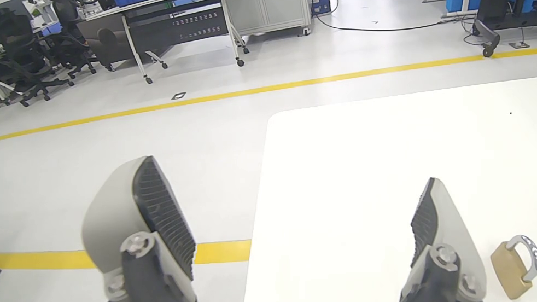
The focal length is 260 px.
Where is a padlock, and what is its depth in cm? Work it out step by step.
Location: (515, 278)
Opposite edges: (507, 242), (530, 287)
Apparent size = sqrt((530 - 507)^2 + (287 - 242)^2) = 51 px
Actual size ≈ 4.2 cm
Depth = focal length * actual size / apparent size = 260 * 4.2 / 51 = 21.4 cm
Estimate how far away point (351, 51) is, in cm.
244.2
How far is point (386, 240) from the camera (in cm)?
30.2
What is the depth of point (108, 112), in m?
2.478
